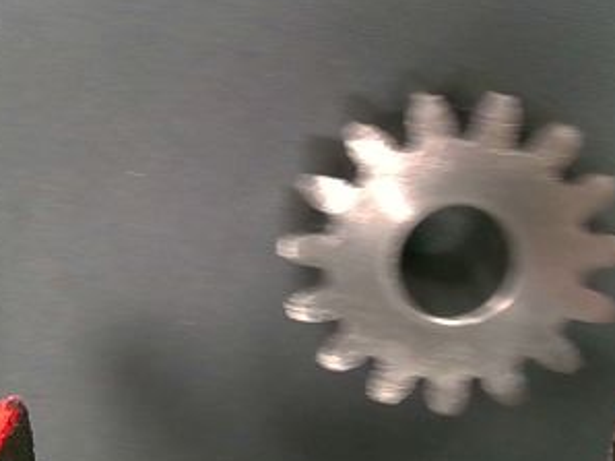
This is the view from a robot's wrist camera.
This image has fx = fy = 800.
Operator: Next, the distance between the planetary gear near (457, 257) and the spot at pixel (370, 319).
Robot: 1.9 cm.
Operator: How much distance lies between the spot at pixel (475, 226) and the spot at pixel (300, 178), point to point?
Robot: 2.7 cm.
Operator: I need to know: is the planetary gear near (457, 257) over 30 cm from the camera? Return a boolean.
Robot: False
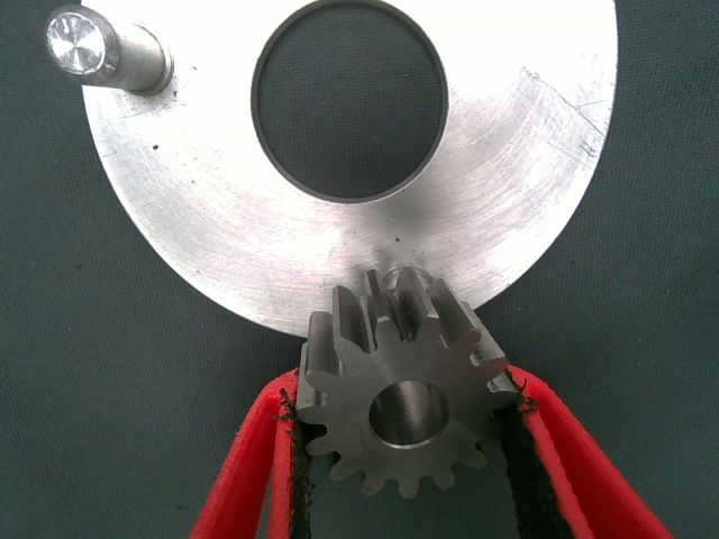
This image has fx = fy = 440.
Operator: Next, the distance between the spot at pixel (373, 240) and the gear near (402, 402).
Robot: 5.1 cm.
Operator: How much distance lies between the spot at pixel (61, 416) and the spot at pixel (54, 256), point to point?
Robot: 6.0 cm.
Operator: I need to know: is the gear near (402, 402) over 20 cm from the camera? Return a boolean.
Robot: False
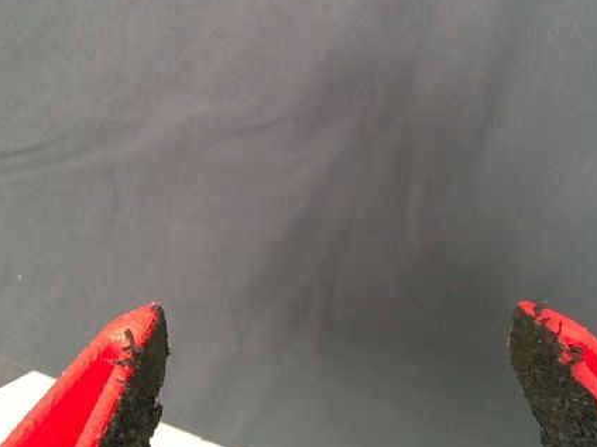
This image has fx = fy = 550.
Operator: Next, the distance between the spot at pixel (171, 277) and the mat near (288, 57).
Robot: 9.4 cm.
Operator: How much distance lies between the spot at pixel (395, 439) and the spot at pixel (570, 375), point to point?
Robot: 18.4 cm.
Operator: I need to know: is the spot at pixel (441, 205) over 41 cm from the camera? Return a boolean.
Robot: False
